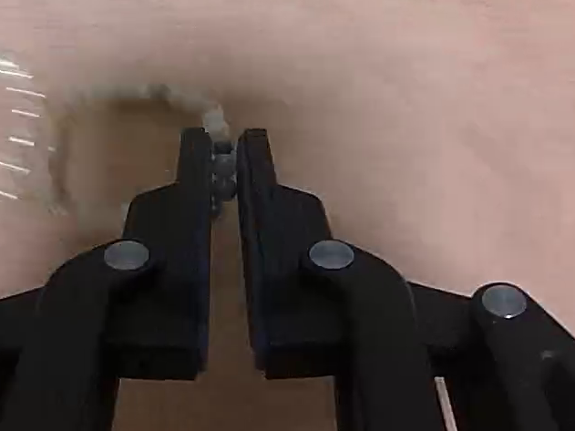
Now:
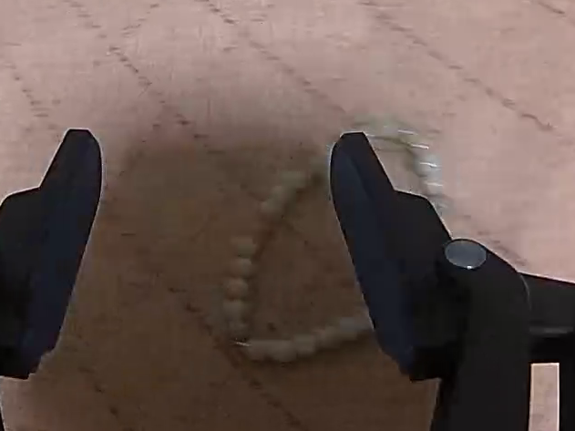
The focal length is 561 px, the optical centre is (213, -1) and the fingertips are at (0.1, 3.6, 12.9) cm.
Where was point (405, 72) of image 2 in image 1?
[487, 73]
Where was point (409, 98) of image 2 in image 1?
[492, 101]
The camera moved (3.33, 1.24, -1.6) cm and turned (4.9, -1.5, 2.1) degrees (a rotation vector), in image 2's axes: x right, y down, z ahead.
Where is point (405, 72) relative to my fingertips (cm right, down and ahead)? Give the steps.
Match in image 1: (487, 73)
Lens distortion: too large to triangulate
Depth: about 15.4 cm
Right of the camera: about 5.5 cm
Down from the camera: about 2.1 cm
From the fingertips = (right, down, depth) - fingertips = (5.5, 2.1, 15.4) - (0.1, 3.6, 12.9) = (5.4, -1.5, 2.5) cm
Between the fingers? no
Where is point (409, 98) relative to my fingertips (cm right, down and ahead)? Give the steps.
Match in image 1: (492, 101)
Lens distortion: too large to triangulate
Depth: about 14.9 cm
Right of the camera: about 5.5 cm
Down from the camera: about 2.8 cm
From the fingertips = (right, down, depth) - fingertips = (5.5, 2.8, 14.9) - (0.1, 3.6, 12.9) = (5.4, -0.8, 2.0) cm
Between the fingers? no
